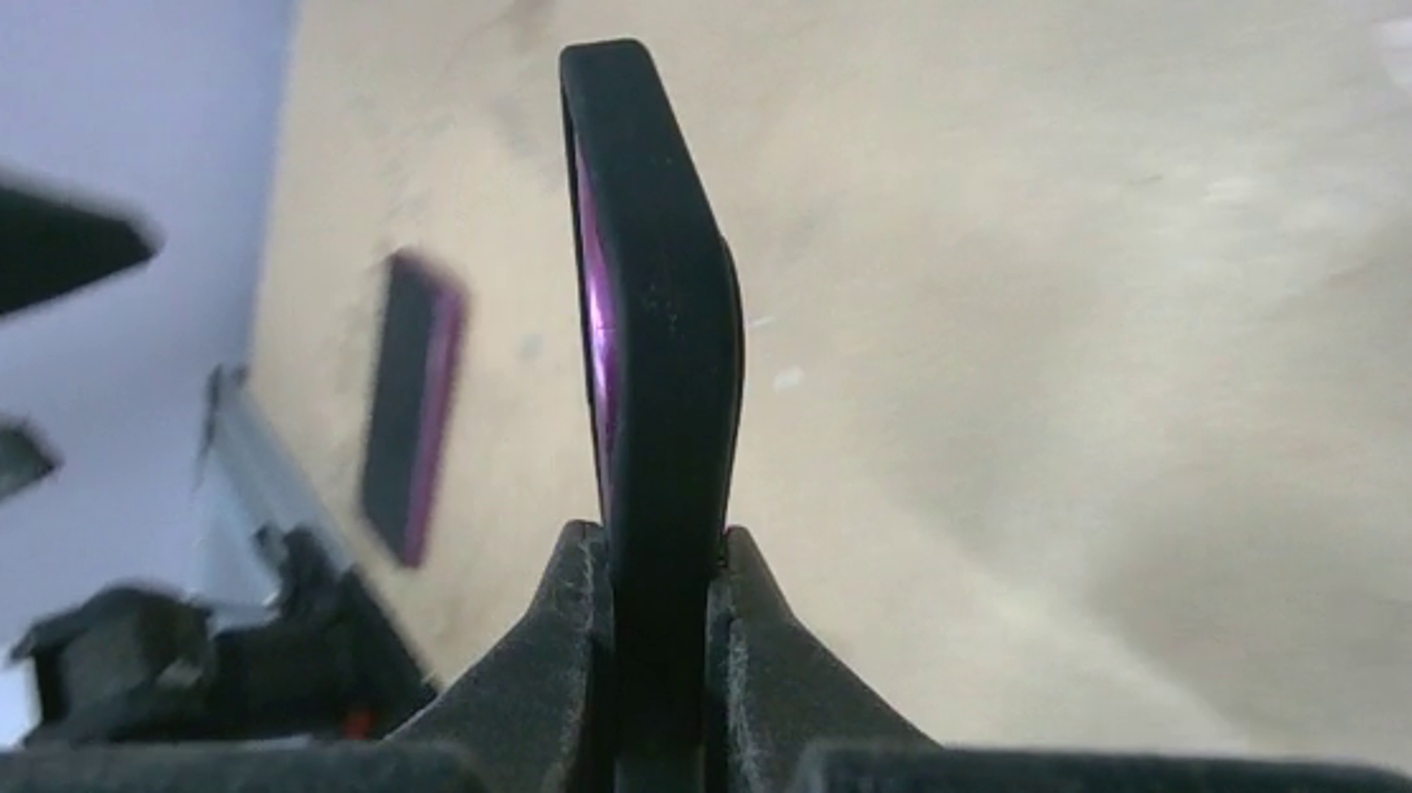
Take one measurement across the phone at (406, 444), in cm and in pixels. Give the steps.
Actual size ≈ 14.3 cm
Opposite edges: (392, 551), (430, 265)
Size in the image = √((430 − 392)² + (551 − 265)²) = 289 px
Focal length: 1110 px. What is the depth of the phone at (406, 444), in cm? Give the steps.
Depth = focal length × actual size / size in the image = 1110 × 14.3 / 289 = 54.9 cm
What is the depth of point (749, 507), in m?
0.346
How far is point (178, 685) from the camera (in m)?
0.494
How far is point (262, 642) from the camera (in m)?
0.549
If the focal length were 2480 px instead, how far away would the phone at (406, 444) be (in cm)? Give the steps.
Depth = focal length × actual size / size in the image = 2480 × 14.3 / 289 = 122.7 cm
